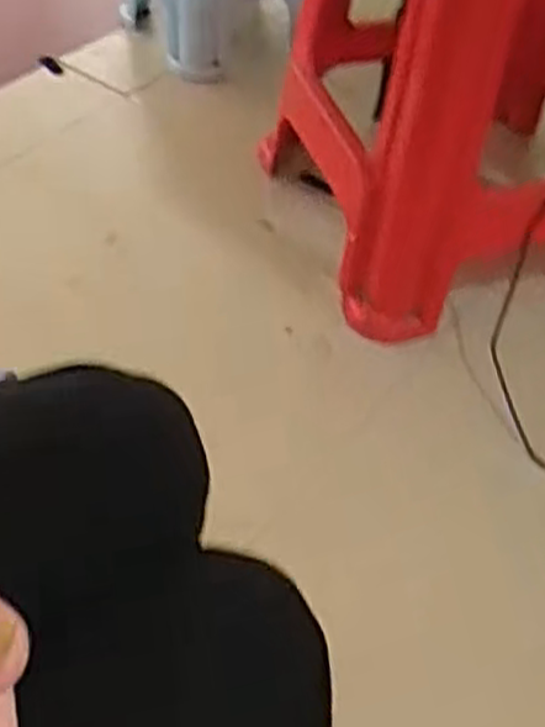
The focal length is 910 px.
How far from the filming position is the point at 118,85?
131.4 cm

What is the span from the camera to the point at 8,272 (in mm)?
1035

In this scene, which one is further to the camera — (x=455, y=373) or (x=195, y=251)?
(x=195, y=251)

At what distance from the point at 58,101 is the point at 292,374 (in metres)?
0.53

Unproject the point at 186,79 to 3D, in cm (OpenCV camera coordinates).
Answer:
(-12.5, -41.6, 133.3)

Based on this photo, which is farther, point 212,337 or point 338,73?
point 338,73

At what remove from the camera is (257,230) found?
3.725 feet

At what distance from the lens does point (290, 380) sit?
0.97m

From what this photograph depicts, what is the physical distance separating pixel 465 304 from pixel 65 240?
0.47m

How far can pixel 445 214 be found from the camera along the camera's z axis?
0.99 metres

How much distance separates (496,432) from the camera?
2.990ft

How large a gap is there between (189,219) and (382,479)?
42.9 cm

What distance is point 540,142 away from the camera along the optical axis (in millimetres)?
1335

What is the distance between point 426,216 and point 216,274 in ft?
0.87

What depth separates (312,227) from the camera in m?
1.16

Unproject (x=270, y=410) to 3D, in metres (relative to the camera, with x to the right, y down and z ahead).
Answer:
(-0.001, 0.048, 0.954)

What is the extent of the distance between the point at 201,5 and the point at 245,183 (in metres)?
0.36

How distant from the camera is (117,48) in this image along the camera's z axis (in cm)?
136.3

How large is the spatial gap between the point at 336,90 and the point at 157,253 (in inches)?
14.34

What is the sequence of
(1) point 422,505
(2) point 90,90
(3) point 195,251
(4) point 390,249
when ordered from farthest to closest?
1. (2) point 90,90
2. (3) point 195,251
3. (4) point 390,249
4. (1) point 422,505

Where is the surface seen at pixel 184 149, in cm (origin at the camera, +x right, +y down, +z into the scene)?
(-11.9, -28.9, 123.4)

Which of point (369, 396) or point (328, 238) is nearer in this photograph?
point (369, 396)

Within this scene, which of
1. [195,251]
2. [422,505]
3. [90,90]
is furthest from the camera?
[90,90]
